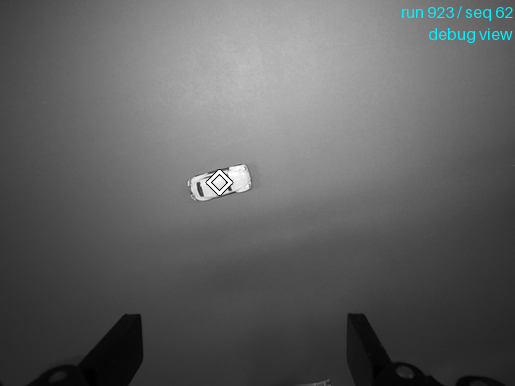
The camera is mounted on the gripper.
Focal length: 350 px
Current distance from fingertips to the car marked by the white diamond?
44.1cm.

